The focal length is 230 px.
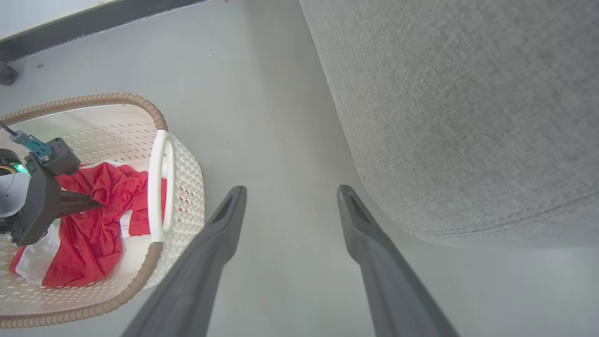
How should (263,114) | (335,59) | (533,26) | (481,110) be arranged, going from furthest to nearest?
(263,114) → (335,59) → (481,110) → (533,26)

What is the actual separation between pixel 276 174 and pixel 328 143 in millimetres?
104

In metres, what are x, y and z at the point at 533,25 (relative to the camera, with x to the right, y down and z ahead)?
(0.080, -0.054, 0.072)

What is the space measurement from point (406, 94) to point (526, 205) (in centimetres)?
8.3

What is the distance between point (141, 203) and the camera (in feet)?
1.16

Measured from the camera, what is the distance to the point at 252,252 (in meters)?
0.35

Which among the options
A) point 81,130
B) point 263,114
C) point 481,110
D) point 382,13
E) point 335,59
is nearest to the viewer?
point 481,110

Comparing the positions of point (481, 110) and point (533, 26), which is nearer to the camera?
point (533, 26)

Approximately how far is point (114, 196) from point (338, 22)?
39.4cm

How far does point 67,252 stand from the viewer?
1.076 feet

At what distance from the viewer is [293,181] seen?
380mm

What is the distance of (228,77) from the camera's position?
44.2 centimetres

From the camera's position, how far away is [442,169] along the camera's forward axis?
0.434 ft

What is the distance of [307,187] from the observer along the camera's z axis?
1.234 feet

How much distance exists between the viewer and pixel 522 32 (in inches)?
2.94

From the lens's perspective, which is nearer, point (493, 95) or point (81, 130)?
point (493, 95)

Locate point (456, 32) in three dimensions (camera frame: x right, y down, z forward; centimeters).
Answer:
(6.7, -6.5, 9.3)

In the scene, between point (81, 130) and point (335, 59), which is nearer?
point (335, 59)

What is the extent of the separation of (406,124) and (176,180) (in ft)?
0.78

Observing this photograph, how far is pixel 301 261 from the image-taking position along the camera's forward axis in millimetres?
345

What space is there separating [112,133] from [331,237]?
33.9 cm

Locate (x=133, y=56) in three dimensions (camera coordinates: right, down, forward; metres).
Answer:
(-0.350, -0.270, 0.467)
